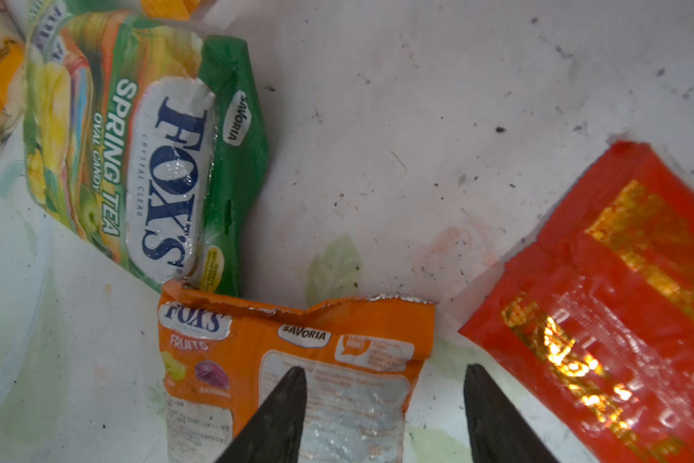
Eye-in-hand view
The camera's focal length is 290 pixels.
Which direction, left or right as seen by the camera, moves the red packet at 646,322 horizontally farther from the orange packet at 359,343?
Right
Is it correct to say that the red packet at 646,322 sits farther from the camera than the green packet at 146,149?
No
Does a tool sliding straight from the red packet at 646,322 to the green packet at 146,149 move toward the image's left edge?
Yes
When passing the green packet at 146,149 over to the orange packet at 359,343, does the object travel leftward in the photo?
No
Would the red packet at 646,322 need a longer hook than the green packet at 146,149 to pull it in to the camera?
No
